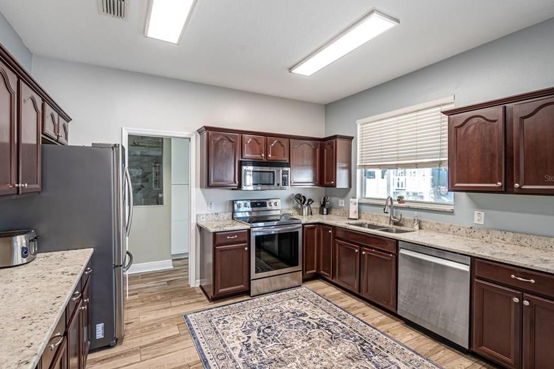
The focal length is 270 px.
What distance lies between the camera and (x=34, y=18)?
2169 mm

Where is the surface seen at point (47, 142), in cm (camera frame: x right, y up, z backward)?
(-220, 40, -241)

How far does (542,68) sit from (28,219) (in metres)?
4.51

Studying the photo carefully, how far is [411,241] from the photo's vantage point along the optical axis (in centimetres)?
280

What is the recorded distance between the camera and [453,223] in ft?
10.0

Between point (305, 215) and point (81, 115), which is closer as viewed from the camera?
point (81, 115)

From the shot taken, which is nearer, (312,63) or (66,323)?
(66,323)

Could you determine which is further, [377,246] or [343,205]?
[343,205]

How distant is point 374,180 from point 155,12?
11.4 feet

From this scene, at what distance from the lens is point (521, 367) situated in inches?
83.9

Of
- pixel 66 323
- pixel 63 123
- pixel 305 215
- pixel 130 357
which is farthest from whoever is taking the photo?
pixel 305 215

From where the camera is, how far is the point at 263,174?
3.90 m

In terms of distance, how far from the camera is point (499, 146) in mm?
2435

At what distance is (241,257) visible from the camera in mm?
3395

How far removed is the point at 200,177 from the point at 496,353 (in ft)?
11.5

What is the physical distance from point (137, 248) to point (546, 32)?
5.52m

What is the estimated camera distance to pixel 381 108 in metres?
3.92

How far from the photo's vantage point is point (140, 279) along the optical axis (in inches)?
156

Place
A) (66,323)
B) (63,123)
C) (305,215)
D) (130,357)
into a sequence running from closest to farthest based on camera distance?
(66,323) → (130,357) → (63,123) → (305,215)

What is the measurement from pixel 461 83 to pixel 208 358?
3732mm

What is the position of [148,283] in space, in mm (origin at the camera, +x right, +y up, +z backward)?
(-1881, -1440, -3798)

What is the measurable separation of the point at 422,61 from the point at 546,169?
66.6 inches

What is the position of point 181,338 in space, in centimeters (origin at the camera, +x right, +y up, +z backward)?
(-92, -147, -254)
